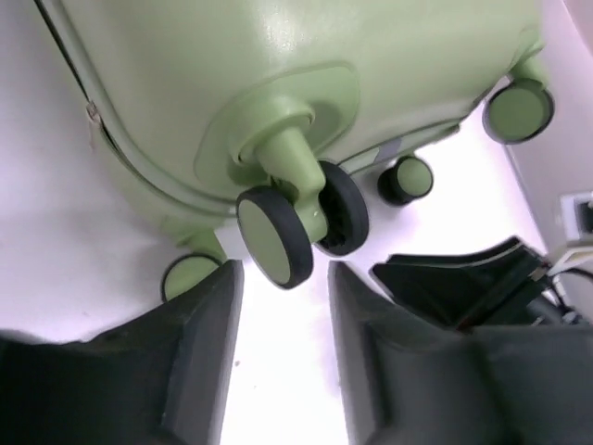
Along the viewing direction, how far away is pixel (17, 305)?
26.6 cm

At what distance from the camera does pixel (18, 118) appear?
30.6 cm

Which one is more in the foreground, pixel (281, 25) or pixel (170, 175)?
pixel (281, 25)

